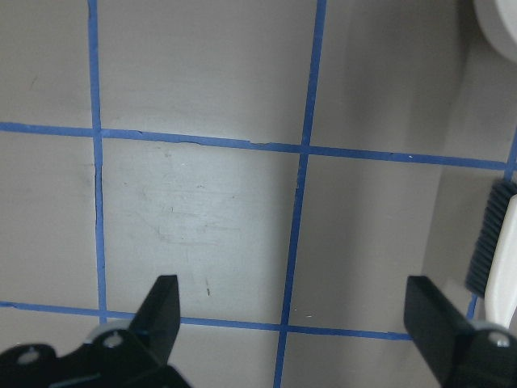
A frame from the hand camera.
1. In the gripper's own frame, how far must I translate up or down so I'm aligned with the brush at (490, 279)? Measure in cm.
11.1 down
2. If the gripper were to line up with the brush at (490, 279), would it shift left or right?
right
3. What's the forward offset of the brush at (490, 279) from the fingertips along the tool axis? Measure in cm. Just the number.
25.2
